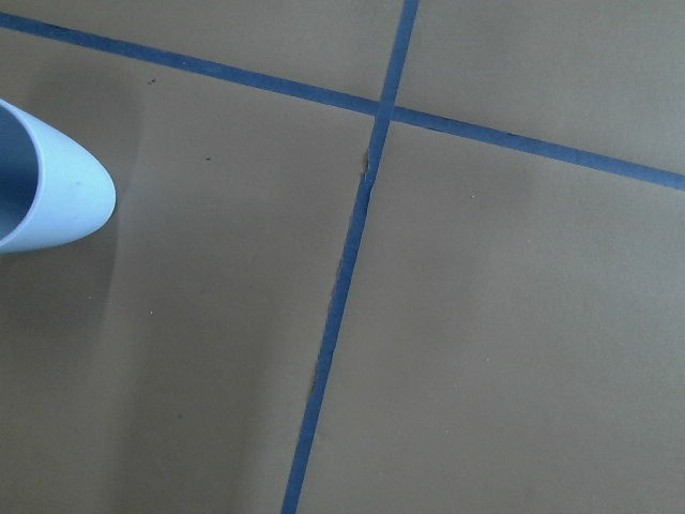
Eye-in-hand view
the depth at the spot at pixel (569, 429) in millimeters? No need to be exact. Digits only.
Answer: 342
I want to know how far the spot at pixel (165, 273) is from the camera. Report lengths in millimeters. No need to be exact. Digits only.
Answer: 338
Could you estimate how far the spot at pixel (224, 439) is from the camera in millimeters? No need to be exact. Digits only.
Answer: 339
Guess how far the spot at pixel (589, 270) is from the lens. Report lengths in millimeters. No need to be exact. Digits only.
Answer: 341
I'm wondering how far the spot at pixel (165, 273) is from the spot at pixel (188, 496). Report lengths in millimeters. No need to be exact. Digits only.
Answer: 154
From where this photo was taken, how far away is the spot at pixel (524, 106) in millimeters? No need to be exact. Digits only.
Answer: 339
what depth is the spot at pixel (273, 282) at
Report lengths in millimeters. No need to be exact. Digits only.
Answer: 339
